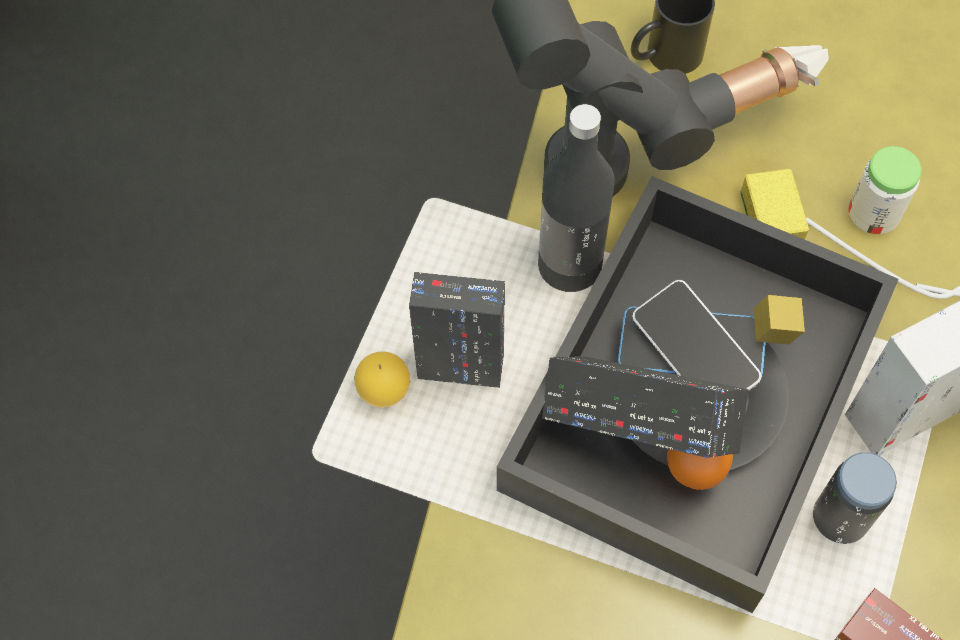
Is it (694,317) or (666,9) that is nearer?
(694,317)

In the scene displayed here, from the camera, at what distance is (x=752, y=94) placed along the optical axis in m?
1.586

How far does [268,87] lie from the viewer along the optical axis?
8.914 ft

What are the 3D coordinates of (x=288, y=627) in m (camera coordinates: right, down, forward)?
(-0.310, 0.499, 2.242)

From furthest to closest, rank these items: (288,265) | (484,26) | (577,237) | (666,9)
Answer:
(484,26)
(288,265)
(666,9)
(577,237)

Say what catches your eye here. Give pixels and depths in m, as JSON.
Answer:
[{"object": "box", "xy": [458, 328], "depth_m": 1.439}, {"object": "phone", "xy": [694, 338], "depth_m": 1.520}]

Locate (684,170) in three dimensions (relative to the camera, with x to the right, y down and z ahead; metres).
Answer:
(0.250, -0.183, 1.694)

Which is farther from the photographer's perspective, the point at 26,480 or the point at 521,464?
the point at 26,480

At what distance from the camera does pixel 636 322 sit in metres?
1.539

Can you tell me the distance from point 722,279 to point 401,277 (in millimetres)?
377

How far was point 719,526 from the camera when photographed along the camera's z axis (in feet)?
4.880

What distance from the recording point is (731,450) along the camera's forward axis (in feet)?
4.569

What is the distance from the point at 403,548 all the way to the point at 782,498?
0.938 metres

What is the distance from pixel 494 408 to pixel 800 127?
1.763 feet

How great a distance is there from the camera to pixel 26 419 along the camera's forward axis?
2408mm

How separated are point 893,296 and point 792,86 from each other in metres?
0.272

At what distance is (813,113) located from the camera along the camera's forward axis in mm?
1729

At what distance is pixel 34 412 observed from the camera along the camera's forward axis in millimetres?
2413
